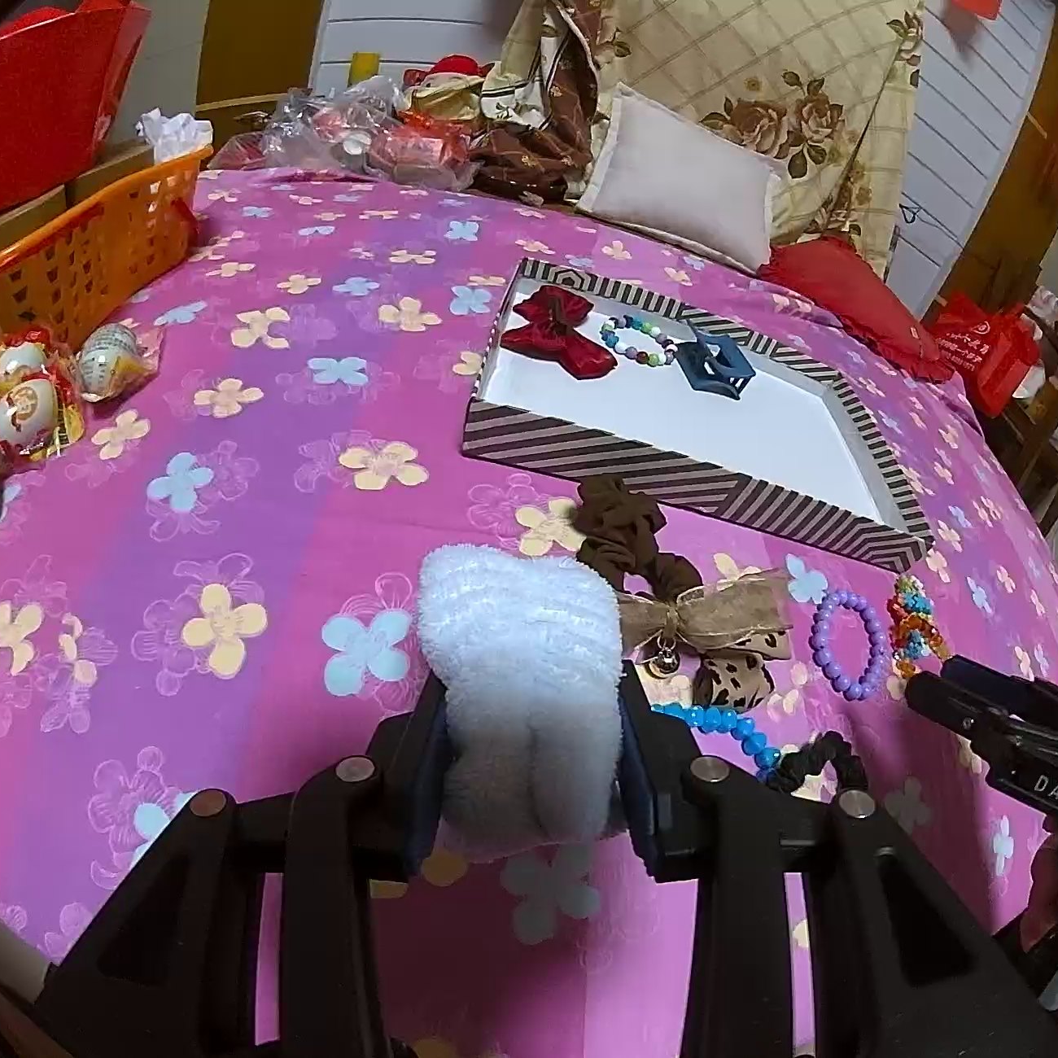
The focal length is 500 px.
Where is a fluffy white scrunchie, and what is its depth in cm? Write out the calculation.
Pixel: (518, 637)
Opposite edges: (446, 705), (618, 681)
Span in pixels = √((618 - 446)² + (705 - 681)²) = 174 px
Physical span ≈ 3.7 cm
Distance = focal length × physical span / span in pixels = 500 × 3.7 / 174 = 10.6 cm
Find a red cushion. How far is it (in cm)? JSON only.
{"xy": [821, 269], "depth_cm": 72.9}
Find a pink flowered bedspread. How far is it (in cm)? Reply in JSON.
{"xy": [184, 608], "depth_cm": 17.1}
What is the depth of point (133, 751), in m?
0.130
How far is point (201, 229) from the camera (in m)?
0.379
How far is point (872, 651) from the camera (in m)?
0.245
